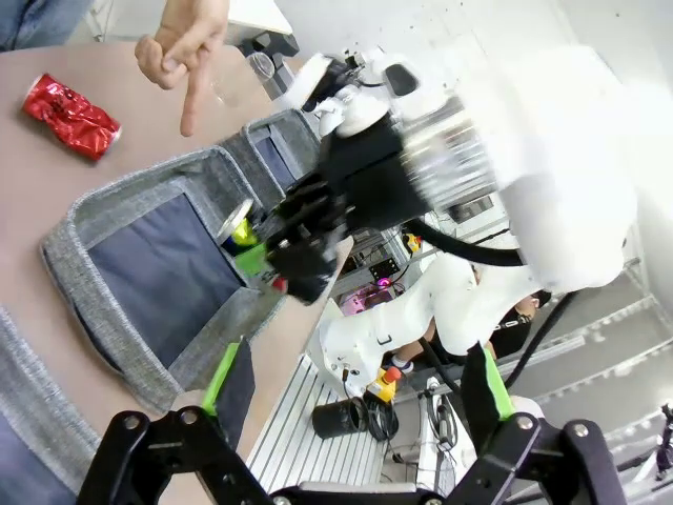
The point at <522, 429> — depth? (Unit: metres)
approx. 0.09 m
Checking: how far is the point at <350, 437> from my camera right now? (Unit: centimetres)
approx. 88 cm
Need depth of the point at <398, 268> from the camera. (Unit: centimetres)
approx. 210 cm
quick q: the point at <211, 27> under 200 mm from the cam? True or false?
false
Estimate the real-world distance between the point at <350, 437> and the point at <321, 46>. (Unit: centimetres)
approx. 343 cm
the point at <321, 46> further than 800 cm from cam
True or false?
false
